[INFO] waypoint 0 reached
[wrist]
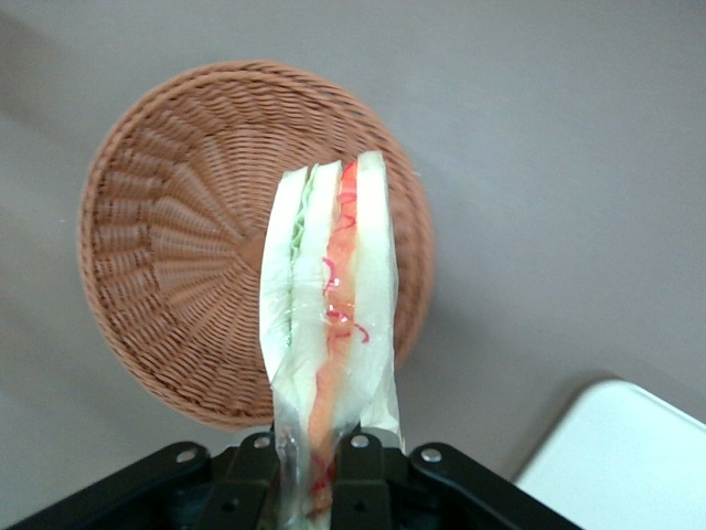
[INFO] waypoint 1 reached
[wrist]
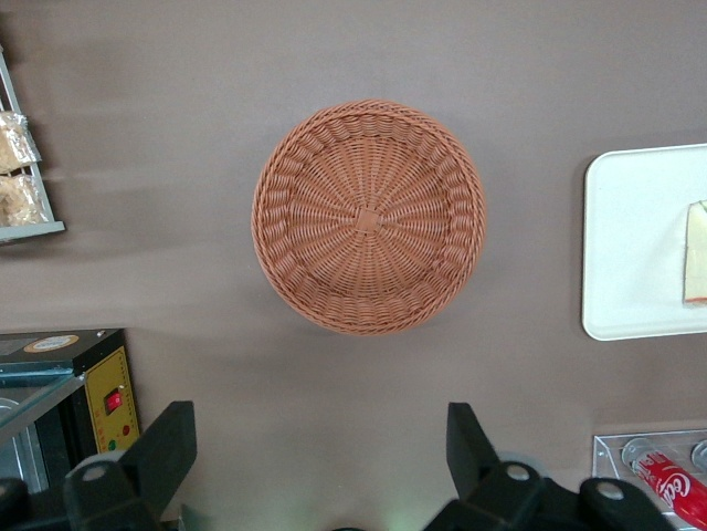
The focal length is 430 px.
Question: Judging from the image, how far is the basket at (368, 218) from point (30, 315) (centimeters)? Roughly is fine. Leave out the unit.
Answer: 51

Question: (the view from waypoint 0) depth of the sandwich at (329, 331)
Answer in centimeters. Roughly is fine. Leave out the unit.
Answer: 14

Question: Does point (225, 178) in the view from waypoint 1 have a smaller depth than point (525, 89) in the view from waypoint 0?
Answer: no

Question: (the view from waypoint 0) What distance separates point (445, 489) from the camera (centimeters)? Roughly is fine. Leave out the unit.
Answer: 10

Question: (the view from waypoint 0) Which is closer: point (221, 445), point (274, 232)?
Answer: point (274, 232)

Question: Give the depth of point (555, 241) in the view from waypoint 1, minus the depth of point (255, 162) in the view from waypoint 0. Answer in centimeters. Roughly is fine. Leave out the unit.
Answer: 23

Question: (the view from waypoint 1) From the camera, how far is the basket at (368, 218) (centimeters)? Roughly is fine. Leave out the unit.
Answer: 58

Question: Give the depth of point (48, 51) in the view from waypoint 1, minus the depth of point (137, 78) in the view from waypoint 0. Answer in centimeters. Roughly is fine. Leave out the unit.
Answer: 16

